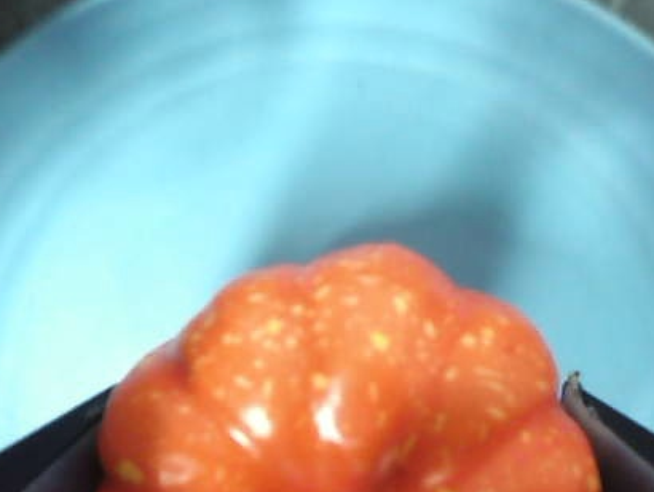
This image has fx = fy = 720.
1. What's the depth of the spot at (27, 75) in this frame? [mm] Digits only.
150
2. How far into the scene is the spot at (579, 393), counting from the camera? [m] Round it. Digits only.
0.13
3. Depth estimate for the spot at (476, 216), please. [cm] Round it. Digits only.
16
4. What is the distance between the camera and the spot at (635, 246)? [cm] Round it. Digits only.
16
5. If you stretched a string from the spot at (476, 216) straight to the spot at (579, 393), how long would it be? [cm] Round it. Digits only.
5
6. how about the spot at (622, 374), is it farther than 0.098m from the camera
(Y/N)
Y
